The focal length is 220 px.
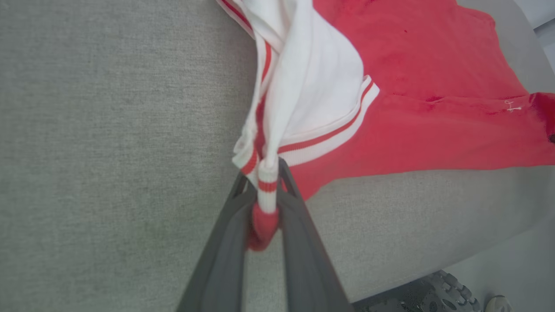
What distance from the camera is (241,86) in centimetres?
16.8

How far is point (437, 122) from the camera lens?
0.206 m

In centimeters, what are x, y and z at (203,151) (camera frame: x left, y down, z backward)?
(5.2, -0.3, -15.1)

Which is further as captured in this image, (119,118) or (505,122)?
(505,122)

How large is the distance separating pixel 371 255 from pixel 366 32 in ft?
0.697

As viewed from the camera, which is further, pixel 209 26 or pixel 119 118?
pixel 209 26

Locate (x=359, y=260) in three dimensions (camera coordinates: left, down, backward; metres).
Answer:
(-0.071, 0.090, -0.188)

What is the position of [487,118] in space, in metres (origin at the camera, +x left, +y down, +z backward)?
(-0.246, -0.044, -0.243)

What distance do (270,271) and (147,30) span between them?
0.202 m

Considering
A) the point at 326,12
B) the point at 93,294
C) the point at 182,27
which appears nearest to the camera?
the point at 93,294

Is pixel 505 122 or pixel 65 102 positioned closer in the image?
pixel 65 102

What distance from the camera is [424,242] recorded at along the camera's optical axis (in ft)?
0.711

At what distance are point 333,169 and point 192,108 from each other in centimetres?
11.6

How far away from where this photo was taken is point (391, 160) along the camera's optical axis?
0.647 feet

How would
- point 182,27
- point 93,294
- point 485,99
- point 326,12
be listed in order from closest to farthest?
point 93,294, point 182,27, point 326,12, point 485,99

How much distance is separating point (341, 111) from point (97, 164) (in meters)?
0.157

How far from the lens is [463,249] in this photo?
9.34 inches

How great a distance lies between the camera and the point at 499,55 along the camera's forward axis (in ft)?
0.968

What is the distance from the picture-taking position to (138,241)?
0.439ft

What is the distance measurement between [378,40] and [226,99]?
16.7 centimetres

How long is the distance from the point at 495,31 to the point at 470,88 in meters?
0.164

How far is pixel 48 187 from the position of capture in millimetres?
122

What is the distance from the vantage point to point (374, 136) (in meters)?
0.183
